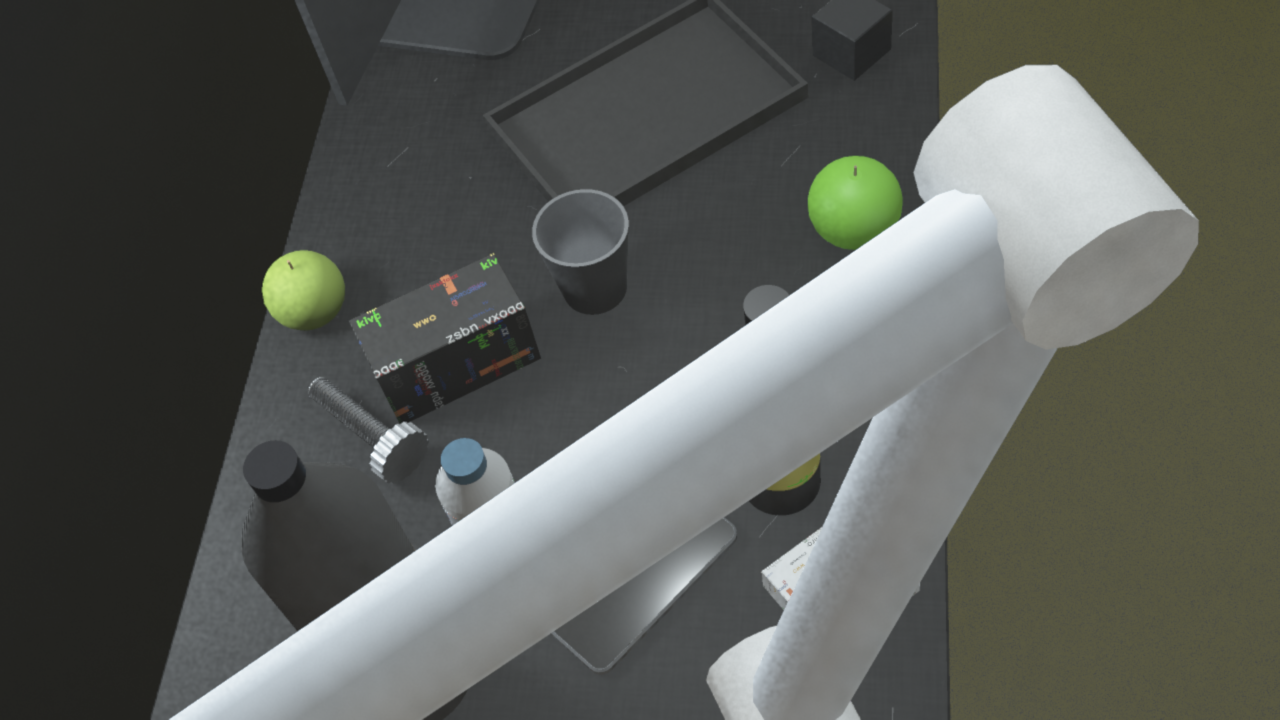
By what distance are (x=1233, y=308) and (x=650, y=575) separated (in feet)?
4.570

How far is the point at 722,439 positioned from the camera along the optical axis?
478 millimetres

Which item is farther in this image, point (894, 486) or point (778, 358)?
point (894, 486)

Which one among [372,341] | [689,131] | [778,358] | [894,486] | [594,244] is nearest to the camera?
[778,358]

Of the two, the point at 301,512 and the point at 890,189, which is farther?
the point at 890,189

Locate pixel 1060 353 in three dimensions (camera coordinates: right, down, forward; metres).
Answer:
(0.616, -0.010, 2.108)

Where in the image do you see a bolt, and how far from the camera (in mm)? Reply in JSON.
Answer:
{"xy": [387, 444], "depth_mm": 1088}

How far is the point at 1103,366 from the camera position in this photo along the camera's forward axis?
208.7cm

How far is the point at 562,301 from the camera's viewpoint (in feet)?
3.938

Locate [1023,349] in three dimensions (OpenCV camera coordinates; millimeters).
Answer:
(136, -4, 510)

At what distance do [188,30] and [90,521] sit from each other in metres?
0.527

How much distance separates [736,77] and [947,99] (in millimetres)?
1180

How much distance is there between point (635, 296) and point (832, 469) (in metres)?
0.229

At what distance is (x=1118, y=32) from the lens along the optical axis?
243.3 cm

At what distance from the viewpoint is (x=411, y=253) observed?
1.247 meters

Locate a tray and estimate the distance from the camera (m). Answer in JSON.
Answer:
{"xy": [647, 105], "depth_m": 1.305}

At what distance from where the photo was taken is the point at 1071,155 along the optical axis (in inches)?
18.16

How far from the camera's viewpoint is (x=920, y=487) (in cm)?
57.8

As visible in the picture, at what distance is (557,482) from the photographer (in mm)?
490
